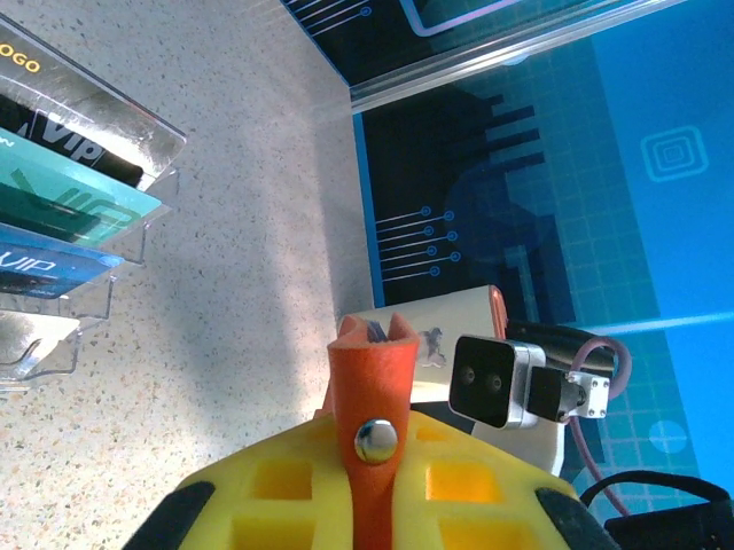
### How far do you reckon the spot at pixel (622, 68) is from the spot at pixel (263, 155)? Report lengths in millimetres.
596 millimetres

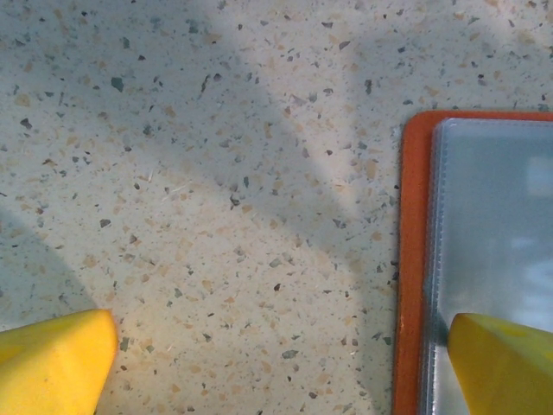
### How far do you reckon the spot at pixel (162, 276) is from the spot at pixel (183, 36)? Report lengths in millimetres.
70 millimetres

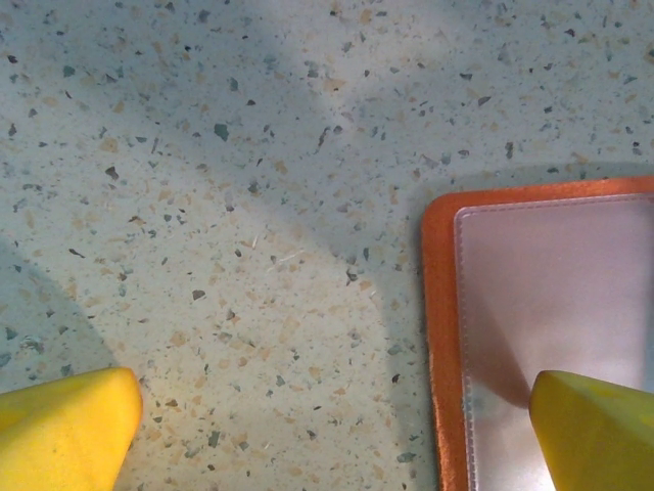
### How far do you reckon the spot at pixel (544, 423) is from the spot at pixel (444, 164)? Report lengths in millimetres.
65 millimetres

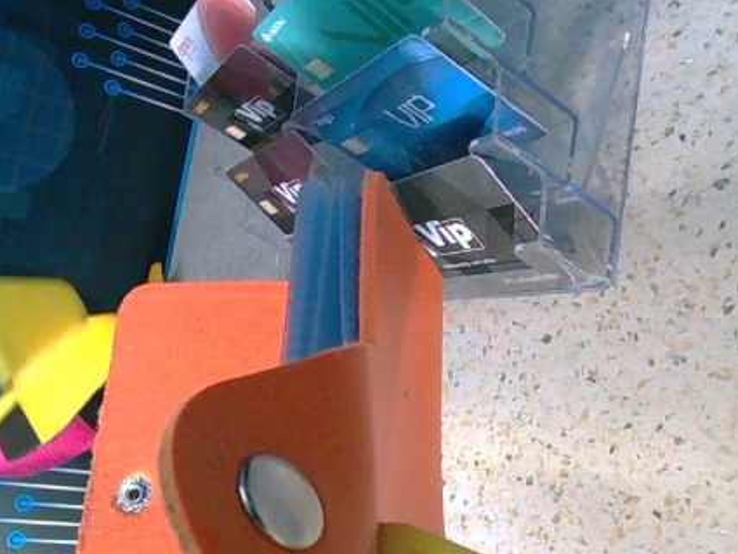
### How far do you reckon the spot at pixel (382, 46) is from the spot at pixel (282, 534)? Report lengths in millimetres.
196 millimetres

